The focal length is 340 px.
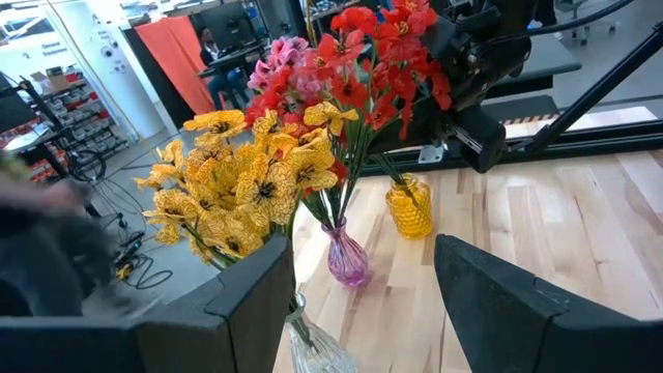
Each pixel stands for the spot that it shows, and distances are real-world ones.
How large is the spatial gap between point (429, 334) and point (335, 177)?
0.310 metres

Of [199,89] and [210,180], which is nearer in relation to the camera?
[210,180]

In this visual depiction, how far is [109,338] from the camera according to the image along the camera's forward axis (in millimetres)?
35

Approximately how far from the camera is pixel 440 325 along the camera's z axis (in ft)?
1.356

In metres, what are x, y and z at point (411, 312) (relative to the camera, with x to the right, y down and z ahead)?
(0.102, 0.162, 0.442)

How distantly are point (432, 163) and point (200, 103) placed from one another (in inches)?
210.09

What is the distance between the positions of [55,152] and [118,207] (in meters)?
0.840

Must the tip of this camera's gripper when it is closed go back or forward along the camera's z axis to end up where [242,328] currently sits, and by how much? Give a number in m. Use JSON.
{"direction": "back", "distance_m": 0.045}

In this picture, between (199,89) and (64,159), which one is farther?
(199,89)

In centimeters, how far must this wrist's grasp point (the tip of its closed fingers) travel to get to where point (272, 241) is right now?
3.0

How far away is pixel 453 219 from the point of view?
57.4 centimetres

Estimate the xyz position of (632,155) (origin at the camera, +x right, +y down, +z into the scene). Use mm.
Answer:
(513, -58, 571)

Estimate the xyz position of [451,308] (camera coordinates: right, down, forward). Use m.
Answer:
(0.033, 0.034, 0.094)

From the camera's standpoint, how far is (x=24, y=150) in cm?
238.2

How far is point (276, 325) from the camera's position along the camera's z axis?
0.087 m

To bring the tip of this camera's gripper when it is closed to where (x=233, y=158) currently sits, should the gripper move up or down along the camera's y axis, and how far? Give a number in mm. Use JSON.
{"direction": "up", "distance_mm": 37}

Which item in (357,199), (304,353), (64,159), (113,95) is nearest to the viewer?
(304,353)

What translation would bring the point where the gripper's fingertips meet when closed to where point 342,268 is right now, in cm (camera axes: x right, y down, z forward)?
(0.1, 9.4, 36.9)

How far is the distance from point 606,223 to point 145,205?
3646mm

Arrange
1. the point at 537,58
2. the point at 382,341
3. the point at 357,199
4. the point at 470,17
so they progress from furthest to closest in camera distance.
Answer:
the point at 537,58 > the point at 357,199 > the point at 382,341 > the point at 470,17

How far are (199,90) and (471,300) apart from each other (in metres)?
5.834

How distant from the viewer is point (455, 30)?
0.935ft

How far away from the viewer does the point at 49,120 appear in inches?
99.35

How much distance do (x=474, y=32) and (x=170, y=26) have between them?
5692 mm

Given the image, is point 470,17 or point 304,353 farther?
point 304,353

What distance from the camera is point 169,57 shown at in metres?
5.006

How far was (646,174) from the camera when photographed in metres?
0.523
